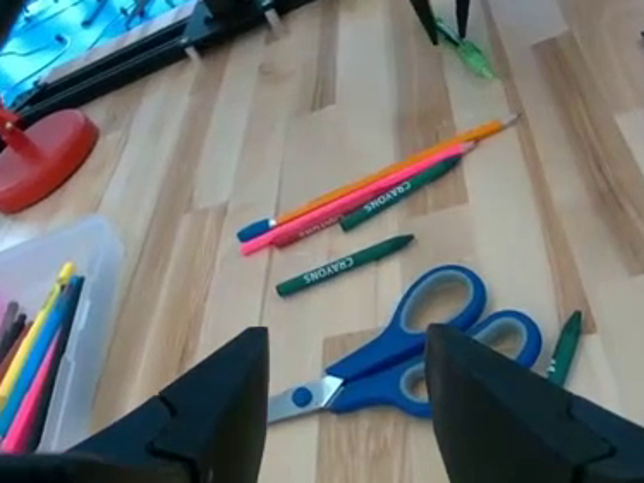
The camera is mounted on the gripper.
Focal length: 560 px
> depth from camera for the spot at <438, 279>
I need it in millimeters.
approximately 292 millimeters
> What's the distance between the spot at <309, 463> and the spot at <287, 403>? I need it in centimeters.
approximately 3.4 centimeters
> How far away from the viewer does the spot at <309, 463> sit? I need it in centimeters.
approximately 26.3 centimeters
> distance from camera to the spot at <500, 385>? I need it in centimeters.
approximately 7.8 centimeters
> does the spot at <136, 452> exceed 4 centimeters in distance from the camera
yes
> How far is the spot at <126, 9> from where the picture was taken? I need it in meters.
approximately 3.406 meters
